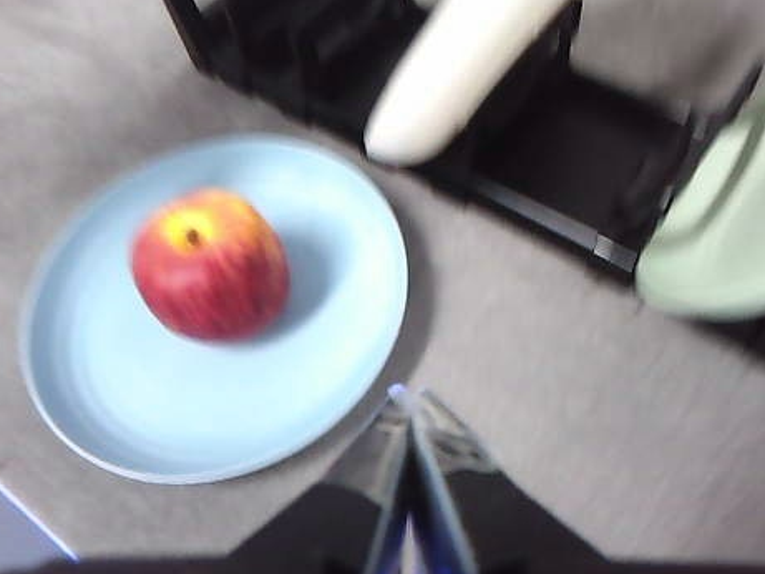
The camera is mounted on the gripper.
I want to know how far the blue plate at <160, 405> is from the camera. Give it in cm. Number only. 37.4
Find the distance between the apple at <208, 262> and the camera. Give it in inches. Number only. 13.3
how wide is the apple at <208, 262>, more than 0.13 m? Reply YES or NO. NO
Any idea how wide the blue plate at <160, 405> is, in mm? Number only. 197
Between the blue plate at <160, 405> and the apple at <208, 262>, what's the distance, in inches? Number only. 3.4
